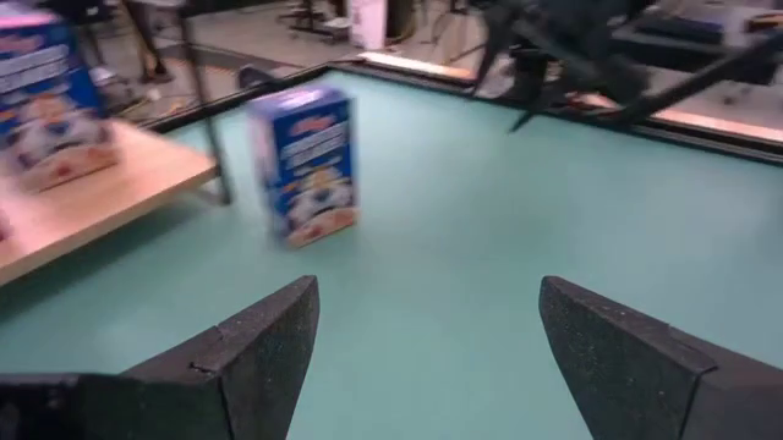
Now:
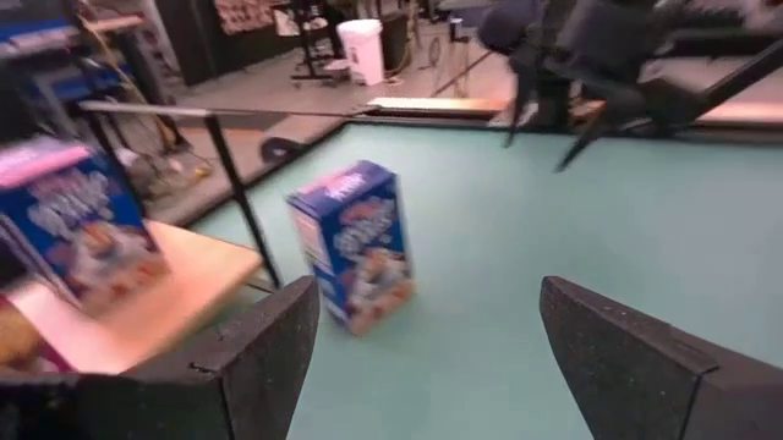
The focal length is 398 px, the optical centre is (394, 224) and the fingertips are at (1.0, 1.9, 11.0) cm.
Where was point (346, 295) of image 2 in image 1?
[288, 207]
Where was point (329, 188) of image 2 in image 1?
[286, 97]
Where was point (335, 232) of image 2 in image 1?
[286, 143]
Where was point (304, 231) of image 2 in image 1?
[257, 141]
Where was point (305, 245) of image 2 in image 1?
[257, 157]
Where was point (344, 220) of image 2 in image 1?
[296, 132]
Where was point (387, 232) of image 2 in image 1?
[336, 152]
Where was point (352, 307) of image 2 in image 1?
[292, 221]
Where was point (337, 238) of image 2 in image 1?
[286, 149]
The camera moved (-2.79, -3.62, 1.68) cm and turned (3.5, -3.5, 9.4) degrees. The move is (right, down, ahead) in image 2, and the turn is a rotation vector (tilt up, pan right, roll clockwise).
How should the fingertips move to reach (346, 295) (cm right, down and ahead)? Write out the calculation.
In image 1: (288, 207)
Lens distortion: small
Without the rotation = (288, 207) rotated by (-3.5, 3.5, -9.4) degrees = (314, 247)
Shift in y = 247 - 295 = -48 px
Pixels from centre = 247 - 224 = 23 px
Depth = (focal length × move down - pixels from centre × move ahead) / shift = (398 × (-3.62) - 23 × 1.68) / (-48) = (-1440.76 - 38.64) / (-48) = -1479.4 / (-48) = 30.8 cm
Right of the camera = (x - centre x) × depth / focal length = (346 - 394) × 30.8 / 398 = -3.7 cm
Down from the camera = (y - centre y) × depth / focal length = (295 - 224) × 30.8 / 398 = 5.5 cm
From the fingertips = (right, down, depth) - fingertips = (-3.7, 5.5, 30.8) - (1.0, 1.9, 11.0) = (-4.7, 3.6, 19.8) cm
Would the fingertips close on that exact spot? no
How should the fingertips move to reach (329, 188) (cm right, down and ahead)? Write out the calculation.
In image 1: (286, 97)
Lens distortion: small
Without the rotation = (286, 97) rotated by (-3.5, 3.5, -9.4) degrees = (296, 142)
Shift in y = 142 - 188 = -46 px
Pixels from centre = 142 - 224 = -82 px
Depth = (focal length × move down - pixels from centre × move ahead) / shift = (398 × (-3.62) - (-82) × 1.68) / (-46) = (-1440.76 - (-137.76)) / (-46) = -1303 / (-46) = 28.3 cm
Right of the camera = (x - centre x) × depth / focal length = (329 - 394) × 28.3 / 398 = -4.6 cm
Down from the camera = (y - centre y) × depth / focal length = (188 - 224) × 28.3 / 398 = -2.6 cm
From the fingertips = (right, down, depth) - fingertips = (-4.6, -2.6, 28.3) - (1.0, 1.9, 11.0) = (-5.6, -4.5, 17.3) cm
Would the fingertips close on that exact spot? no
